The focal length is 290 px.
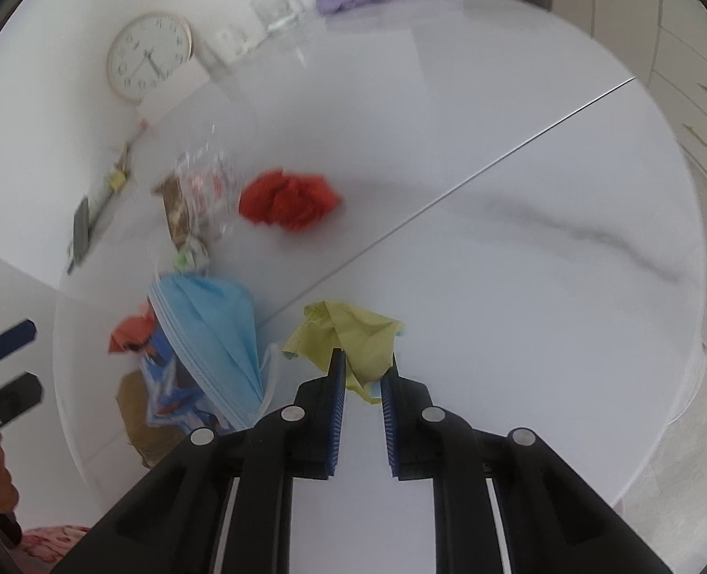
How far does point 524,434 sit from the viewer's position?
0.065 meters

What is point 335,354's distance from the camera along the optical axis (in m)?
0.114

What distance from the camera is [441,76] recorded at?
0.240m

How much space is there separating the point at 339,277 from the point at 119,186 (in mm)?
614

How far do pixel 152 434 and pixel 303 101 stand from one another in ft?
1.211

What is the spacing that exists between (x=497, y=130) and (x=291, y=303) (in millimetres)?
211

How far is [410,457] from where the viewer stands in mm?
67

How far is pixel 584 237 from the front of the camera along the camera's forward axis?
14.4 centimetres

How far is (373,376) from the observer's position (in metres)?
0.108

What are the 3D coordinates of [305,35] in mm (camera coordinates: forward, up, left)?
(428, 508, 103)

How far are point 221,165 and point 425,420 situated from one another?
289 mm

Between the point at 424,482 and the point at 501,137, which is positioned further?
the point at 501,137

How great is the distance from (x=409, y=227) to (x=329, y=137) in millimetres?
134

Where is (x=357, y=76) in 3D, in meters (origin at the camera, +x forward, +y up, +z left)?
(0.287, 0.252, -0.003)

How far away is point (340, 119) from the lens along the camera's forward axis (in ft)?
0.848

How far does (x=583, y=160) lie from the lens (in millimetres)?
159

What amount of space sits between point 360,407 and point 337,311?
0.068 m

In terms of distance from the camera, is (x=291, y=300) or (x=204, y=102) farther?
(x=204, y=102)

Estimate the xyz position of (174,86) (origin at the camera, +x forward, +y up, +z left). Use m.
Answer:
(0.482, 0.475, 0.433)

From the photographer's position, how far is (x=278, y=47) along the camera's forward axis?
0.446m

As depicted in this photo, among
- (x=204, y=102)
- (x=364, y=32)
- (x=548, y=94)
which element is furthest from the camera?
(x=204, y=102)

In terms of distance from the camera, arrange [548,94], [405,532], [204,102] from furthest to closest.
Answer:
[204,102]
[548,94]
[405,532]

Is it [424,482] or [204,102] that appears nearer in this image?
[424,482]
